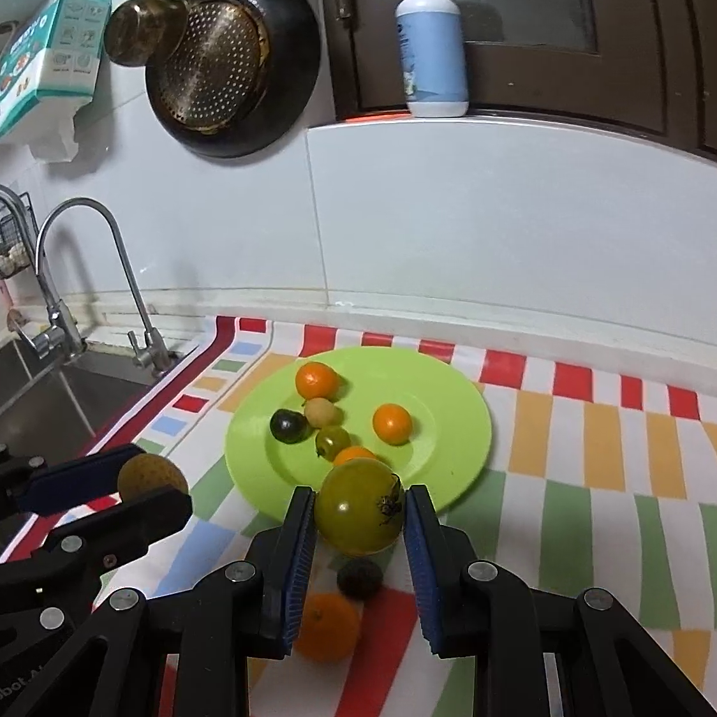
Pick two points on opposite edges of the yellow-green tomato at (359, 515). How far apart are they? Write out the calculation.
Real size ≈ 2.9 cm
Edge pixels: (359, 458), (359, 555)
Apparent size = 555 - 458 = 97 px
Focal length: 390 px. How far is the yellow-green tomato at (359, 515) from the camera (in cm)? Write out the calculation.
Distance from the camera = focal length * real size / apparent size = 390 * 2.9 / 97 = 11.7 cm
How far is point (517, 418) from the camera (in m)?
0.328
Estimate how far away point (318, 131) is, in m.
0.322
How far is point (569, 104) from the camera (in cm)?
27.1
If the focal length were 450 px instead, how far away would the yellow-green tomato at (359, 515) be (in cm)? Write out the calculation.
Distance from the camera = focal length * real size / apparent size = 450 * 2.9 / 97 = 13.5 cm
